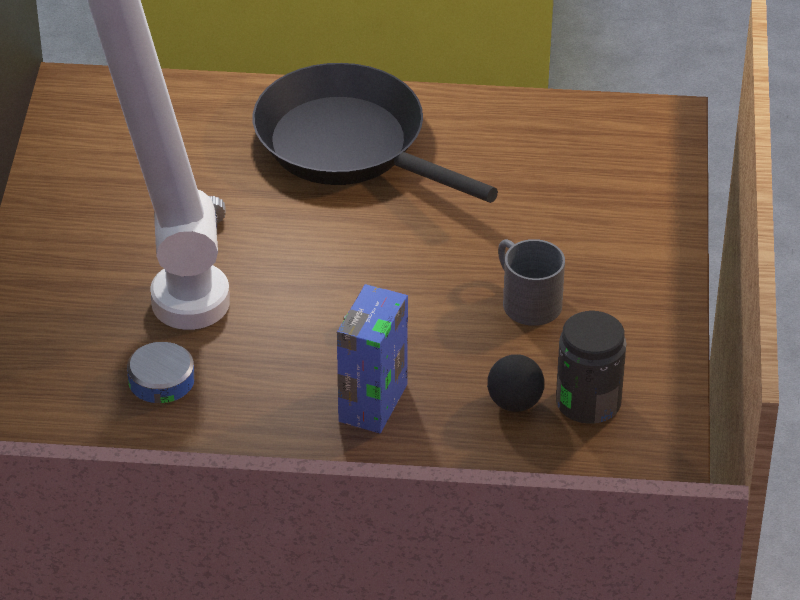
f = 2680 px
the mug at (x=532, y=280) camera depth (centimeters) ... 347
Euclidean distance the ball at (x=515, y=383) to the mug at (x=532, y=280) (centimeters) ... 17
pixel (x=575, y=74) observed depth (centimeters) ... 512
